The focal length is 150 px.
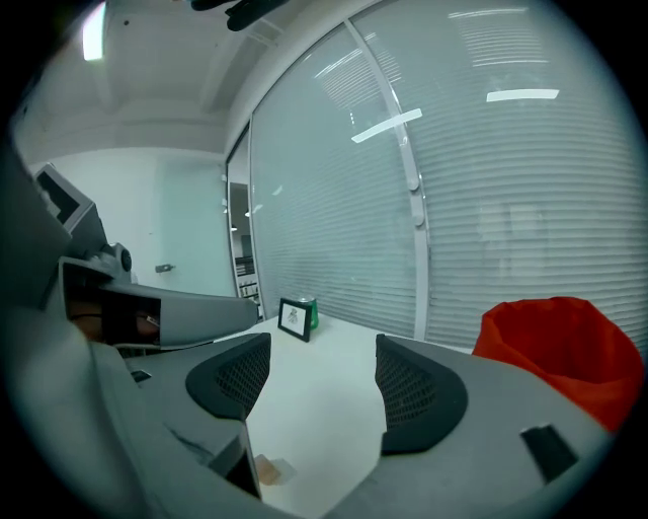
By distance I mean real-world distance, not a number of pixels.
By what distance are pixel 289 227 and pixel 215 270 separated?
53.06 inches

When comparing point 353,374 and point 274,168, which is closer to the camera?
point 353,374

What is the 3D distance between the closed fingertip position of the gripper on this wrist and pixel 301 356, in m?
0.315

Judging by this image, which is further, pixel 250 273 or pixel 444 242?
pixel 250 273

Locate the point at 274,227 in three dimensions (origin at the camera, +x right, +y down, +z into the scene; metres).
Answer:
(-0.280, -0.178, 0.842)

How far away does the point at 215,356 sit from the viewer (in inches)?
2.00

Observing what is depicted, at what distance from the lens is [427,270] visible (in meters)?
0.353

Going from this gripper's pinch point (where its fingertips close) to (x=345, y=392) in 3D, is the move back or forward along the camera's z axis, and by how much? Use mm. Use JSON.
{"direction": "forward", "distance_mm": 124}

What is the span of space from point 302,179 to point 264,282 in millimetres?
712

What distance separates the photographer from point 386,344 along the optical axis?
0.246 feet

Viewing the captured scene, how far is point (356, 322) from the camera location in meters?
0.543

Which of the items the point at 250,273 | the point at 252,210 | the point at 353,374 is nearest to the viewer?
the point at 353,374

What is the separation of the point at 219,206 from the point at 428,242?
203.6 cm

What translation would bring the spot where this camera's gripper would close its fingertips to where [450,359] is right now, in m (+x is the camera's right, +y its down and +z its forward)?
(0.058, -0.012, -0.062)

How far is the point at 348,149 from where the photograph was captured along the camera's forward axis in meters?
0.469

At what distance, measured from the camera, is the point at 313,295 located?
27.19 inches

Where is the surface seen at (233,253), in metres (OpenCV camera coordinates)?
(-1.086, -0.058, 1.681)

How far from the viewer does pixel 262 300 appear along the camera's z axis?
3.568 ft

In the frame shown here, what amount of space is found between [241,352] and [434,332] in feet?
1.613

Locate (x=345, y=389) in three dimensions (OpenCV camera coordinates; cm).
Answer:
(4.2, 25.0, 23.8)

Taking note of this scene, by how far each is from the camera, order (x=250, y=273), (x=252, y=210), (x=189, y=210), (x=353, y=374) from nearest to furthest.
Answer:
1. (x=353, y=374)
2. (x=252, y=210)
3. (x=189, y=210)
4. (x=250, y=273)

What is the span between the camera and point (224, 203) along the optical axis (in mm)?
1604

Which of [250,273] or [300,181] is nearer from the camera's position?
[300,181]

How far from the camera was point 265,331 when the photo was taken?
0.474 m

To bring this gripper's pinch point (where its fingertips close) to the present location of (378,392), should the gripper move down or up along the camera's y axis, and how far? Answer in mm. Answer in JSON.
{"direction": "down", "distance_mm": 192}

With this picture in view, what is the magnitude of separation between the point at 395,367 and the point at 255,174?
1222 millimetres

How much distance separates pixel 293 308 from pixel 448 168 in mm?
586
